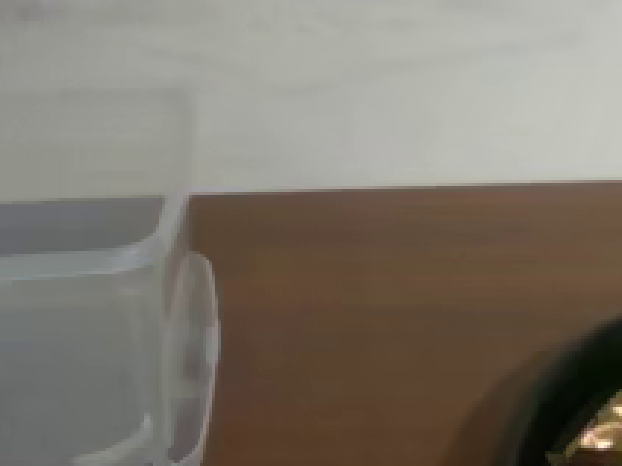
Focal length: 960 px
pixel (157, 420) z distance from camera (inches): 15.6
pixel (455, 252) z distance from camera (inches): 21.6
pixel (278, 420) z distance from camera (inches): 16.2
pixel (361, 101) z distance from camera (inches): 23.9
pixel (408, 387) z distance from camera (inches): 17.0
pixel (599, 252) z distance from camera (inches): 21.4
